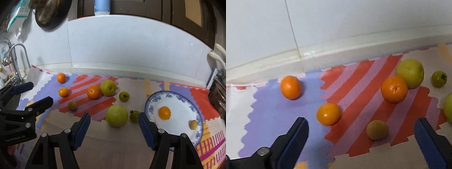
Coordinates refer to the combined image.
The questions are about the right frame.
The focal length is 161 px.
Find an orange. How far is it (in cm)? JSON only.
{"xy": [328, 113], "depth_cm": 20.9}
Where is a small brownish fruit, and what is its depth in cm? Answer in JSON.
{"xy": [377, 129], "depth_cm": 18.7}
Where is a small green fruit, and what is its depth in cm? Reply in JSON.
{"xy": [439, 78], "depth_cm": 24.8}
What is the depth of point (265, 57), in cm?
29.0
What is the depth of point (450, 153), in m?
0.07
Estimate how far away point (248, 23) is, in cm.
23.9
